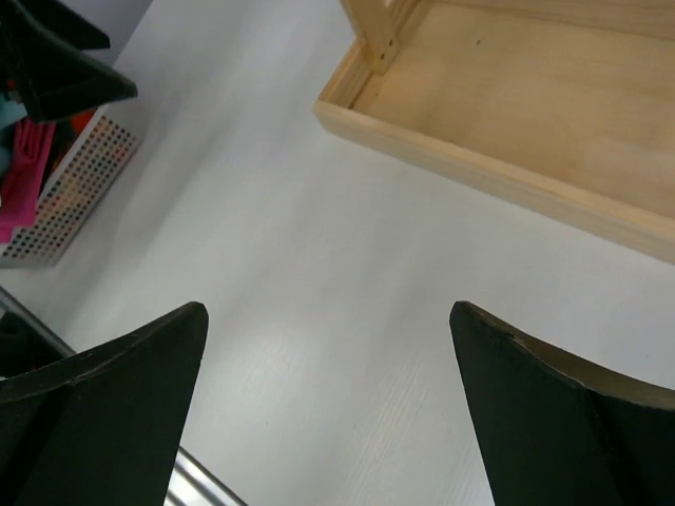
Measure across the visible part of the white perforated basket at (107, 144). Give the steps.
Real size ≈ 26.3 cm
Edge pixels: (19, 266), (120, 125)
Size in pixels = √((120 − 19)² + (266 − 125)²) = 173 px
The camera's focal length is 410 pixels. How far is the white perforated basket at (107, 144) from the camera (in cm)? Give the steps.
Depth = focal length × real size / size in pixels = 410 × 26.3 / 173 = 62.3 cm
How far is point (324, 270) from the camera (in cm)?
48.8
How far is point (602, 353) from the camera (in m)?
0.36
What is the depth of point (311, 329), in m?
0.47
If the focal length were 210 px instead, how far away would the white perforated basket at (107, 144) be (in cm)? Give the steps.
Depth = focal length × real size / size in pixels = 210 × 26.3 / 173 = 31.9 cm
